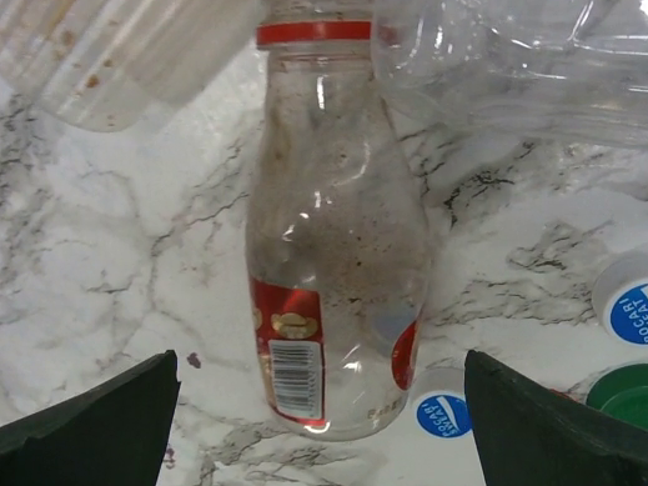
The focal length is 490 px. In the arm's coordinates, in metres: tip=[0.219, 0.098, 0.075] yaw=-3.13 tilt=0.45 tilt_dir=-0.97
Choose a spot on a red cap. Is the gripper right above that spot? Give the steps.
Red cap: pixel (291, 30)
Going straight down, the gripper lands at: (330, 344)
Gap right in the picture ≈ -0.010 m
Gap up in the picture ≈ 0.090 m
Picture right, in the arm's axes = (cos(yaw), sin(yaw)) = (cos(-3.13), sin(-3.13)) = (-1.000, -0.012)
Picture up, in the arm's axes = (-sin(yaw), cos(yaw)) = (0.012, -1.000)
Move = gap right × picture right + gap up × picture up = -0.010 × (-1.000, -0.012) + 0.090 × (0.012, -1.000) = (0.011, -0.090) m
New position = tip + move = (0.219, 0.098) + (0.011, -0.090) = (0.230, 0.008) m
Length of the move = √(0.011² + (-0.090)²) = 0.091 m
Lined up (within 0.02 m)? 0.091 ≥ 0.02, so no
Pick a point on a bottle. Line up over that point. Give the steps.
Bottle: pixel (338, 247)
Going straight down, the gripper lands at: (330, 344)
Gap right in the picture ≈ 0.003 m
Gap up in the picture ≈ 0.033 m
Picture right, in the arm's axes = (cos(yaw), sin(yaw)) = (cos(-3.13), sin(-3.13)) = (-1.000, -0.012)
Picture up, in the arm's axes = (-sin(yaw), cos(yaw)) = (0.012, -1.000)
Move = gap right × picture right + gap up × picture up = 0.003 × (-1.000, -0.012) + 0.033 × (0.012, -1.000) = (-0.003, -0.033) m
New position = tip + move = (0.219, 0.098) + (-0.003, -0.033) = (0.216, 0.065) m
Length of the move = √((-0.003)² + (-0.033)²) = 0.033 m
Lined up to begin with (within 0.02 m)? 0.033 ≥ 0.02, so no
